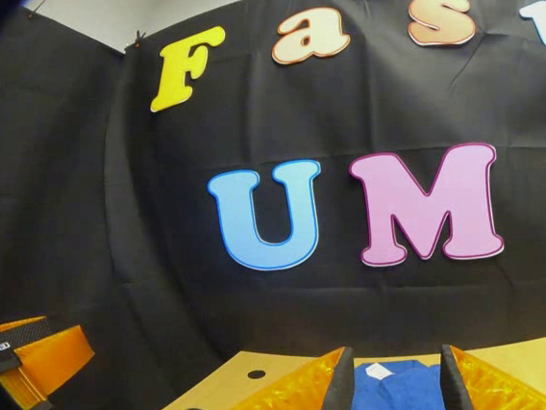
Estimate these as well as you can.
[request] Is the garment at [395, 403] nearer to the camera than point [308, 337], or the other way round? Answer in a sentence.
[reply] Of point [308, 337] and the garment at [395, 403], the one in front from the camera's view is the garment at [395, 403].
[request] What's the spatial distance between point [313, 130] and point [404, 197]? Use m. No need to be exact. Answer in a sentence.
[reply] Point [404, 197] lies at a distance from point [313, 130] of about 0.30 meters.
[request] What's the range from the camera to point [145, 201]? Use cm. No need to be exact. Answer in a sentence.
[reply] Measured from the camera, point [145, 201] is 94 centimeters away.
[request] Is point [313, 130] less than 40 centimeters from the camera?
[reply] no
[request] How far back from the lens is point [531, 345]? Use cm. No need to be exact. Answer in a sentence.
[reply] The range from the camera to point [531, 345] is 51 centimeters.
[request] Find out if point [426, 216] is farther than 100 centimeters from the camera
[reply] no
